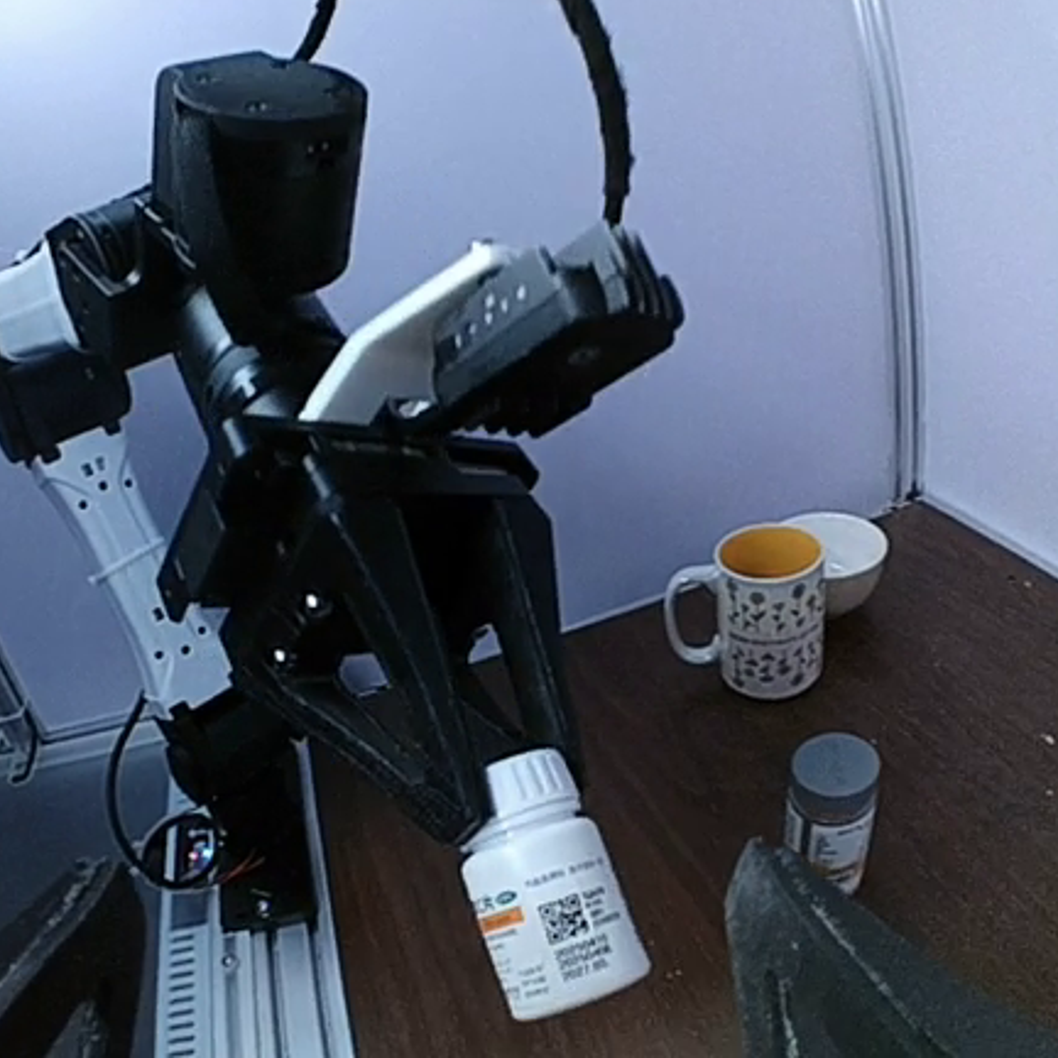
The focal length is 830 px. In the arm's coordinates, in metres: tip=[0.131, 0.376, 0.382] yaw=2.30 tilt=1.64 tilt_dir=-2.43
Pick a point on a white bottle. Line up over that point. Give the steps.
White bottle: pixel (564, 946)
Where the gripper would land: below the image
Gap right in the image ≈ 0.014 m
Gap up in the image ≈ 0.036 m
Image right, in the arm's axes = (cos(yaw), sin(yaw)) = (cos(2.30), sin(2.30)) = (-0.666, 0.746)
Image up, in the arm's axes = (-sin(yaw), cos(yaw)) = (-0.746, -0.666)
Move = gap right * image right + gap up * image up = 0.014 * (-0.666, 0.746) + 0.036 * (-0.746, -0.666) = (-0.036, -0.014) m
Goal = tip + move = (0.131, 0.376) + (-0.036, -0.014) = (0.095, 0.362) m
Length of the move = sqrt((-0.036)^2 + (-0.014)^2) = 0.039 m
Lined up already (within 0.02 m)? 0.039 >= 0.02, so no
